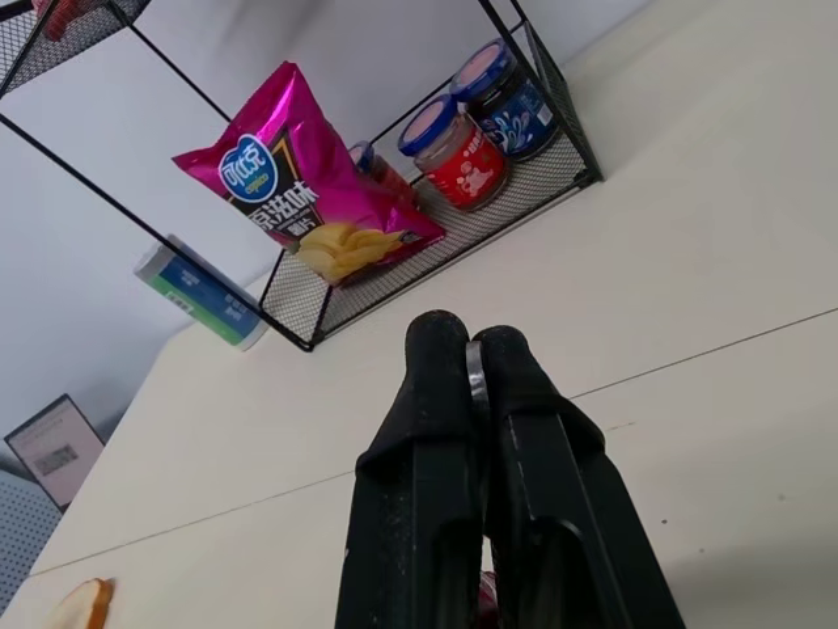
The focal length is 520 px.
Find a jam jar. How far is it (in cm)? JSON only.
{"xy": [443, 140], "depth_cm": 39.1}
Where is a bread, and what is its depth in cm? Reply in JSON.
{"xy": [88, 606], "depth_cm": 43.3}
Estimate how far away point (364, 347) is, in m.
0.42
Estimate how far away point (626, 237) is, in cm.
29.4
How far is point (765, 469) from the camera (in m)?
0.18
